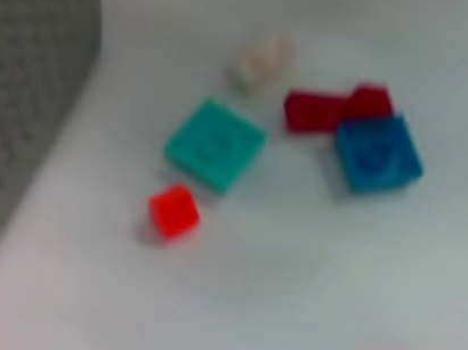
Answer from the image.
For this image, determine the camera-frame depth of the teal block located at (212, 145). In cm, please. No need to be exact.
Approximately 30 cm.
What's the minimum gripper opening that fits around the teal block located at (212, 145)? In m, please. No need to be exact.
Probably around 0.03 m.
